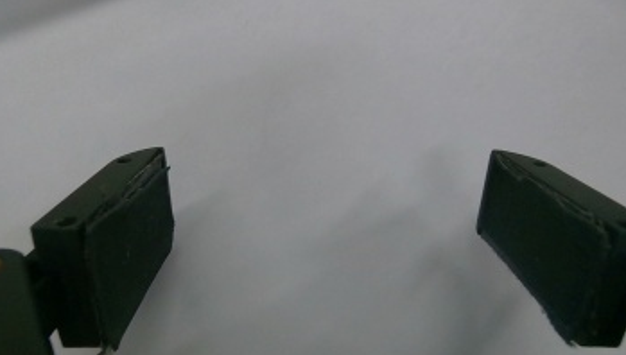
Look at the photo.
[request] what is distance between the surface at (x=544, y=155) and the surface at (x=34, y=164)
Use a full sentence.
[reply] The vector from the surface at (x=544, y=155) to the surface at (x=34, y=164) has a length of 16.5 cm.
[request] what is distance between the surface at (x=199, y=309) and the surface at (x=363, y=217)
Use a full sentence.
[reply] The vector from the surface at (x=199, y=309) to the surface at (x=363, y=217) has a length of 5.3 cm.
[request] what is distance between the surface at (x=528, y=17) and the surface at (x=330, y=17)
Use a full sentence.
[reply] The vector from the surface at (x=528, y=17) to the surface at (x=330, y=17) has a length of 8.4 cm.
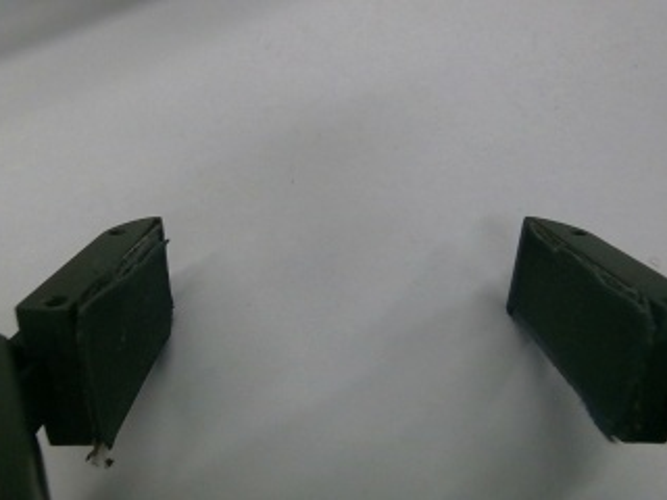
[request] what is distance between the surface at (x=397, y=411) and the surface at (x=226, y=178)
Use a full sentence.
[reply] The vector from the surface at (x=397, y=411) to the surface at (x=226, y=178) has a length of 7.3 cm.
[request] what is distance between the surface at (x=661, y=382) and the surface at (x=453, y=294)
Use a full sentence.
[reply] The vector from the surface at (x=661, y=382) to the surface at (x=453, y=294) has a length of 4.7 cm.
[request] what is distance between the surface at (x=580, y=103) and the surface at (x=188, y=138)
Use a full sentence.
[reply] The vector from the surface at (x=580, y=103) to the surface at (x=188, y=138) has a length of 11.8 cm.
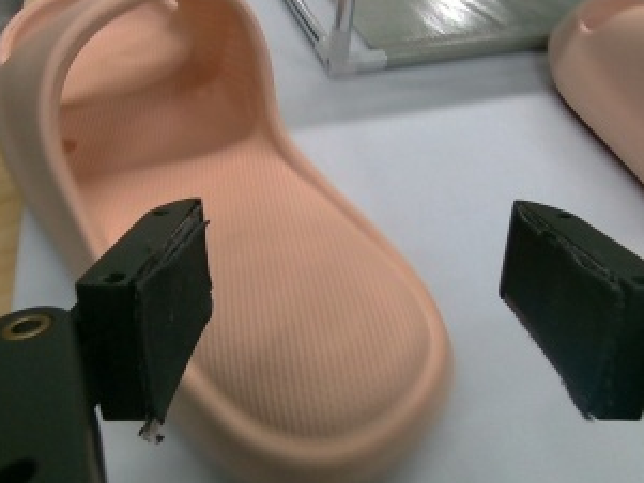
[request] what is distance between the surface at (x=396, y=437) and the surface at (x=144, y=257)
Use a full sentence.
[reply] The vector from the surface at (x=396, y=437) to the surface at (x=144, y=257) has a length of 8.4 cm.
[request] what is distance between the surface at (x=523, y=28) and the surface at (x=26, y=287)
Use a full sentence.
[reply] The vector from the surface at (x=523, y=28) to the surface at (x=26, y=287) has a length of 32.5 cm.
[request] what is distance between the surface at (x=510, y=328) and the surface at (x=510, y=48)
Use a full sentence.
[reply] The vector from the surface at (x=510, y=328) to the surface at (x=510, y=48) has a length of 20.6 cm.
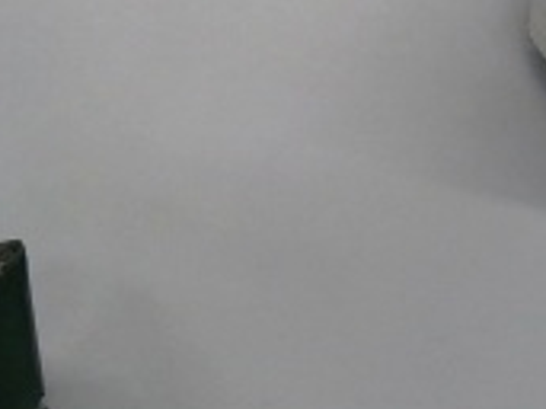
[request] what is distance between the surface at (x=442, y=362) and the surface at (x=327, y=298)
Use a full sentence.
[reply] The vector from the surface at (x=442, y=362) to the surface at (x=327, y=298) has a length of 2.0 cm.
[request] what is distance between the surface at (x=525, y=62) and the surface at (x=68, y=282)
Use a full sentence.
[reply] The vector from the surface at (x=525, y=62) to the surface at (x=68, y=282) has a length of 10.0 cm.
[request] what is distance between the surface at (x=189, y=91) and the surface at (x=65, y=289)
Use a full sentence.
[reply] The vector from the surface at (x=189, y=91) to the surface at (x=65, y=289) has a length of 5.0 cm.
